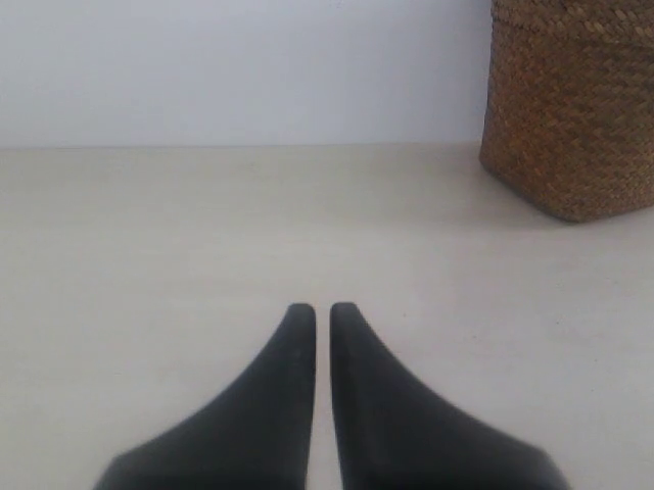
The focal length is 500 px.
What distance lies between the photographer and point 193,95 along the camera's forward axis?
2.108ft

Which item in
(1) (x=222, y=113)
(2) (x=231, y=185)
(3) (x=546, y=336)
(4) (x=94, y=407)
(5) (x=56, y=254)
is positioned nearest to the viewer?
(4) (x=94, y=407)

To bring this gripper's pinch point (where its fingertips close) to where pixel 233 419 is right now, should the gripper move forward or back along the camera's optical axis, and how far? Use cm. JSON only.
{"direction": "back", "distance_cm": 5.5}

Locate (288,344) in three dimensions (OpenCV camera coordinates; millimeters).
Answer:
(-6, 21, 88)

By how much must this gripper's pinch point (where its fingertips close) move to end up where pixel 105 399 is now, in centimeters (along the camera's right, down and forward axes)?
(-14.4, 8.3, 20.9)

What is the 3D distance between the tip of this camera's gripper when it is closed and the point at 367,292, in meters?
0.30

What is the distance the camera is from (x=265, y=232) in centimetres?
49.5

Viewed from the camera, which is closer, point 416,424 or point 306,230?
point 416,424

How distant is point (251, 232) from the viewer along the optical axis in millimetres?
495

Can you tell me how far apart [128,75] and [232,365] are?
1.428 feet

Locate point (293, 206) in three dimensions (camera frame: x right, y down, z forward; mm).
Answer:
(-33, -17, 536)

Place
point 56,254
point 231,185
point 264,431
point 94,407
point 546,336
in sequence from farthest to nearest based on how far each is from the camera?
1. point 231,185
2. point 56,254
3. point 546,336
4. point 94,407
5. point 264,431

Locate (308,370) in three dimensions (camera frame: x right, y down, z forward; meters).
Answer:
(-0.003, 0.023, 0.080)

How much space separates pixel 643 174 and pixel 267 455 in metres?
0.51

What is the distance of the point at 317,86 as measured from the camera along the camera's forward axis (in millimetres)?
636

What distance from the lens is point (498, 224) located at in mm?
500

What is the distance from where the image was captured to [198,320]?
15.35 inches

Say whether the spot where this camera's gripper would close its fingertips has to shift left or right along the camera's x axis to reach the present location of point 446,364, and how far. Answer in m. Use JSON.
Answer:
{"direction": "right", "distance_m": 0.082}

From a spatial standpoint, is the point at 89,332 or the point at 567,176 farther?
the point at 567,176

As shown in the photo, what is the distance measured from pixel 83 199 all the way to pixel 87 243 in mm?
95

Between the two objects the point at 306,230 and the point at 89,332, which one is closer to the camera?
the point at 89,332

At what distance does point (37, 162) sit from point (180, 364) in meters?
0.42

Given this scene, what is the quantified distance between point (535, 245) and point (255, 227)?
267 millimetres

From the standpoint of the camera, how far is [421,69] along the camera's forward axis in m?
0.62

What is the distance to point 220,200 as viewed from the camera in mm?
550

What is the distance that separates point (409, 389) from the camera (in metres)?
0.07
